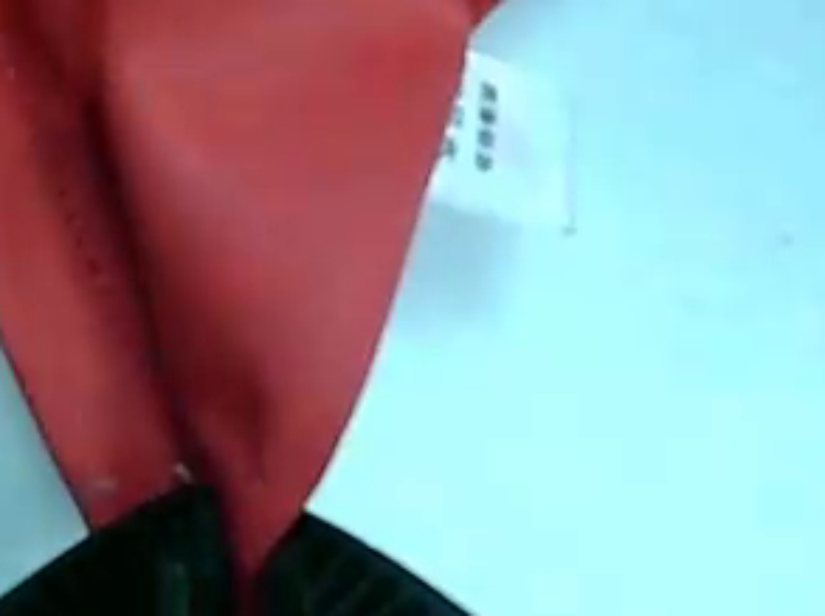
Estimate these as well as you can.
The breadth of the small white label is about 0.5 inches.
